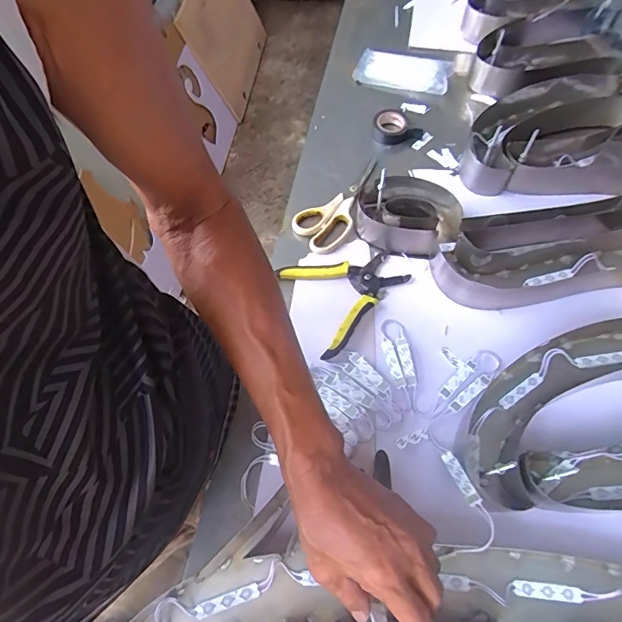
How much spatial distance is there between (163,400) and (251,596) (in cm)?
24.7

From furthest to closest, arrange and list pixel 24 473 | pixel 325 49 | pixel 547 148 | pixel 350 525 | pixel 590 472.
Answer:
pixel 325 49
pixel 547 148
pixel 590 472
pixel 350 525
pixel 24 473

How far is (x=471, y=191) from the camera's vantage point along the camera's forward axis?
2.161 ft

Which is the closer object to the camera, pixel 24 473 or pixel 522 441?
pixel 24 473

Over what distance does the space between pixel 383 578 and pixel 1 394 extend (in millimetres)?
255

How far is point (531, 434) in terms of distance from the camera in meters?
0.47

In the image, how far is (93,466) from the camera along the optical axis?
0.25 meters

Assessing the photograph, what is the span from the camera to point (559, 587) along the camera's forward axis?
1.339ft

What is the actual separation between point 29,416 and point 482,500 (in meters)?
0.37

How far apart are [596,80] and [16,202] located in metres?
0.84

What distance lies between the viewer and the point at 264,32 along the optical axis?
2252mm

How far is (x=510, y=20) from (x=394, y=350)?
722 mm

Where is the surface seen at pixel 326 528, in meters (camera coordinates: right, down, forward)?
(0.011, 0.156, 0.321)

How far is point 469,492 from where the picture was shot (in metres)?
0.42

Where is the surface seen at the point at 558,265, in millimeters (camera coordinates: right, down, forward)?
(321, -59, 579)

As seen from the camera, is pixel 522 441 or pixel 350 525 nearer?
pixel 350 525

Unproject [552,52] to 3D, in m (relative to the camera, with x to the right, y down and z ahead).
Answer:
(0.412, -0.441, 0.761)

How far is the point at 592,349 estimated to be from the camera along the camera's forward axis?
51.9 cm

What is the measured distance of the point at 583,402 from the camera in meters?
0.49

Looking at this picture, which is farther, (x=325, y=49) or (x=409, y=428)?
(x=325, y=49)

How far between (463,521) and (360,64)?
758mm

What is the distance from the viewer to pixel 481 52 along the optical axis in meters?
0.73

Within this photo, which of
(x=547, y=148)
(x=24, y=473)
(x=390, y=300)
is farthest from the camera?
(x=547, y=148)
